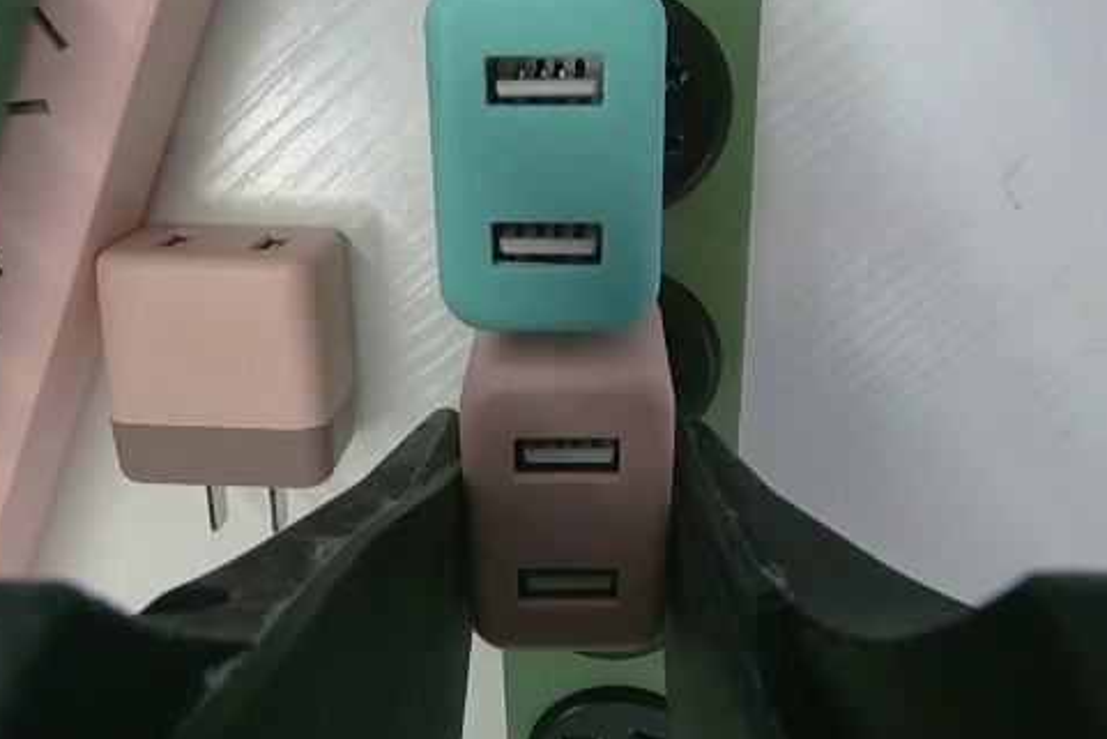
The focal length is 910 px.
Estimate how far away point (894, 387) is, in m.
0.191
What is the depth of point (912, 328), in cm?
18.6
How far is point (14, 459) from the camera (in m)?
0.167
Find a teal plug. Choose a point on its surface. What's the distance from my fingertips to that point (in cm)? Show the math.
Where the fingertips would meet: at (570, 426), depth ≈ 14.9 cm
Teal plug: at (541, 56), depth ≈ 9.5 cm
Forward = object depth - fingertip depth = 9.5 - 14.9 = -5.4 cm
Right of the fingertips ≈ -0.2 cm
Down from the fingertips ≈ -4.6 cm
Total distance = √(forward² + right² + down²) = √((-5.4)² + (-0.2)² + (-4.6)²) = 7.1 cm
